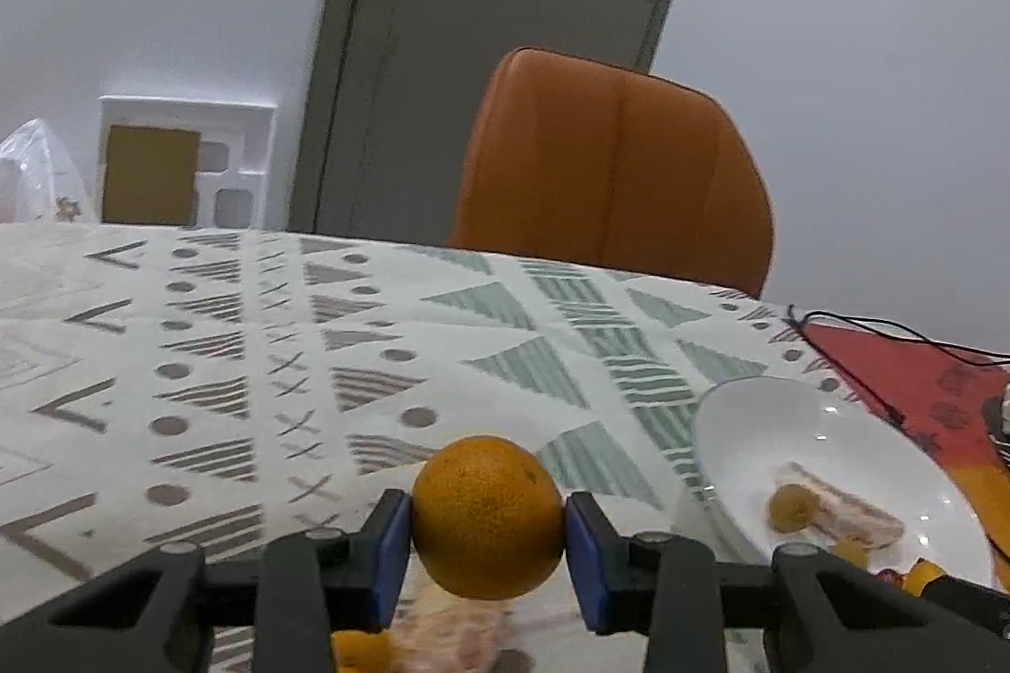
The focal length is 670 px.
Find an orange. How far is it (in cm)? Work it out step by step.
Pixel: (486, 525)
Edges: (488, 436), (488, 599)
Size in the image = 599 − 436 = 163 px
Real size ≈ 3.6 cm
Distance = focal length × real size / size in the image = 670 × 3.6 / 163 = 14.8 cm
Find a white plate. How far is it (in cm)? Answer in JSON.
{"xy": [754, 428], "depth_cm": 37.7}
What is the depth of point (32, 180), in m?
1.216
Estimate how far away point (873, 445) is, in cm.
38.4
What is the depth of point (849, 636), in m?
0.066
